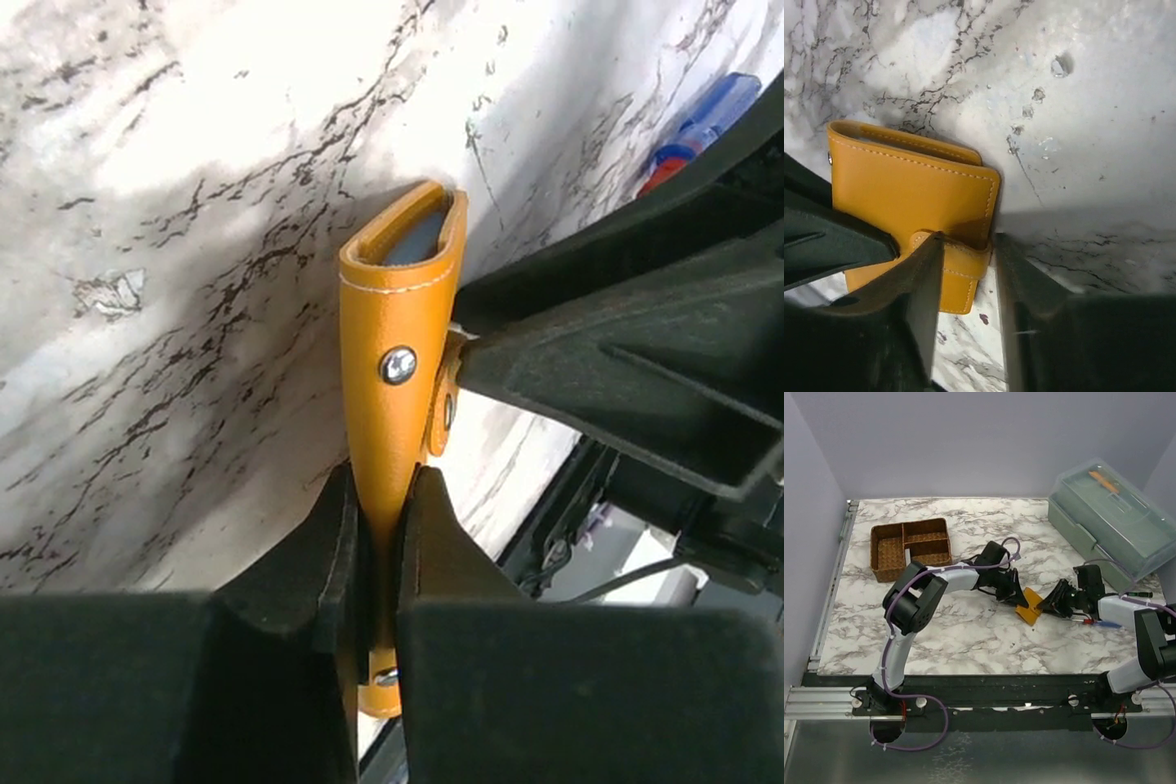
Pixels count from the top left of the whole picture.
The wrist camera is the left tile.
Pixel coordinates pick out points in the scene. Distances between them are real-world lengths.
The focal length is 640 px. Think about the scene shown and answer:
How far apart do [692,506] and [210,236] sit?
0.386 meters

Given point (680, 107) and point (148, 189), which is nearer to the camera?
point (148, 189)

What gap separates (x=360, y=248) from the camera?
0.107 meters

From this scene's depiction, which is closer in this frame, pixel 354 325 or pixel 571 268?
pixel 354 325

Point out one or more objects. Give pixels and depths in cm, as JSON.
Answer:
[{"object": "card holder", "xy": [398, 326], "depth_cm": 9.8}]

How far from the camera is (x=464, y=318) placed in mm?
183

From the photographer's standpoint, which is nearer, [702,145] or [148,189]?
[148,189]

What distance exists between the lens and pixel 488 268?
7.78 inches

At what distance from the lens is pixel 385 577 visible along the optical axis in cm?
11.5

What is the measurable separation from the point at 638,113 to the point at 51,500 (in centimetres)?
24.0

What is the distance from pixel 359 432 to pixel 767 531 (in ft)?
1.153

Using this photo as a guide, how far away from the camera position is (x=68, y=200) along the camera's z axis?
8.9 centimetres

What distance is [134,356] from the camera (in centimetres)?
10.8

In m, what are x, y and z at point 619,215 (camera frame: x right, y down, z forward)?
(0.063, -0.049, 0.173)

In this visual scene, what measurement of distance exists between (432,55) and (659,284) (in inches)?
2.81

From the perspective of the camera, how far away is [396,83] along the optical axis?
131 mm

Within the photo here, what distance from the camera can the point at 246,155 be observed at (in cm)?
10.9

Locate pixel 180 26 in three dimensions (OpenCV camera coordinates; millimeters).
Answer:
(-30, -51, 91)
